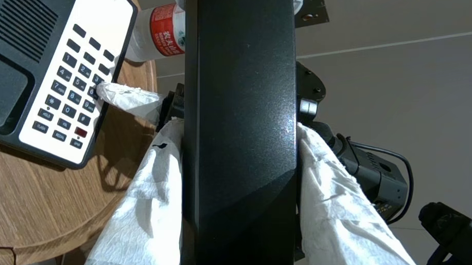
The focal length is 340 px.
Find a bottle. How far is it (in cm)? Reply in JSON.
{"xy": [158, 31], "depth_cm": 41.1}
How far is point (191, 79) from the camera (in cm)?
9.7
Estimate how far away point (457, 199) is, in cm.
80.5
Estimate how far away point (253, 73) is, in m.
0.097
